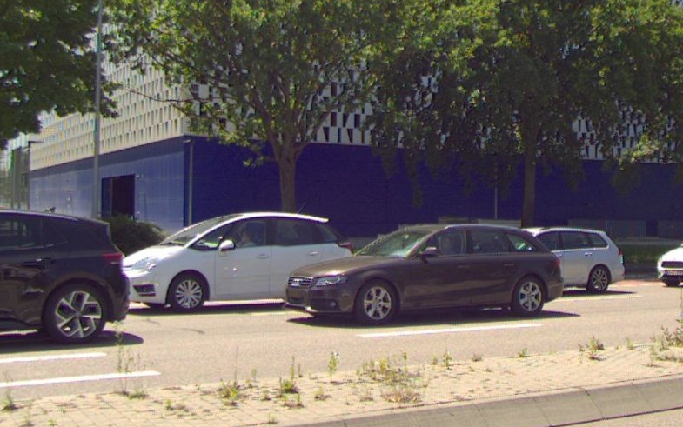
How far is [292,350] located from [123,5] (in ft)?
65.3

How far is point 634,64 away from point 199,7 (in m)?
15.2

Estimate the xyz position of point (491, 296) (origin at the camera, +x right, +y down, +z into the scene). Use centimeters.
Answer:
(228, 123, 1311)

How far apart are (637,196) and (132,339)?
2031 inches

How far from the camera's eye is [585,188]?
5395 centimetres

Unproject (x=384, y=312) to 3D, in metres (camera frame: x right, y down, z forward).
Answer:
(0.62, 1.39, 12.45)

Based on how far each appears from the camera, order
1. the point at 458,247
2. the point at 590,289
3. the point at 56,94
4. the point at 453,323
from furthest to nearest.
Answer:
the point at 56,94 → the point at 590,289 → the point at 458,247 → the point at 453,323

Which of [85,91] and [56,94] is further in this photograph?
[85,91]

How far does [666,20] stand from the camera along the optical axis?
28893 mm

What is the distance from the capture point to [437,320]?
38.2ft

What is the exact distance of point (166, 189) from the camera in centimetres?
4234

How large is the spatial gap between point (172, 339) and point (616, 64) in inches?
883

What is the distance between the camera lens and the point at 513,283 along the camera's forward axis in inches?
522

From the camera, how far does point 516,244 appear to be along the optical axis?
534 inches

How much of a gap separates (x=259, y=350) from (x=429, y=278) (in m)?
4.24

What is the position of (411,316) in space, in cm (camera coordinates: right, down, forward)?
(99, 140, 1208)

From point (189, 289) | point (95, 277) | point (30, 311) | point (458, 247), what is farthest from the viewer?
point (189, 289)

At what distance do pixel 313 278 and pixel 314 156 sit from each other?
107 ft

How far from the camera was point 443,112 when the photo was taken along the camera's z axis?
3572cm

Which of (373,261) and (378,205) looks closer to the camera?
(373,261)

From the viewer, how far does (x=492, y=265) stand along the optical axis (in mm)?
13076

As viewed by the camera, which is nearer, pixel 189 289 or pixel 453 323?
pixel 453 323

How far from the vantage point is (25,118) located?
82.6 ft
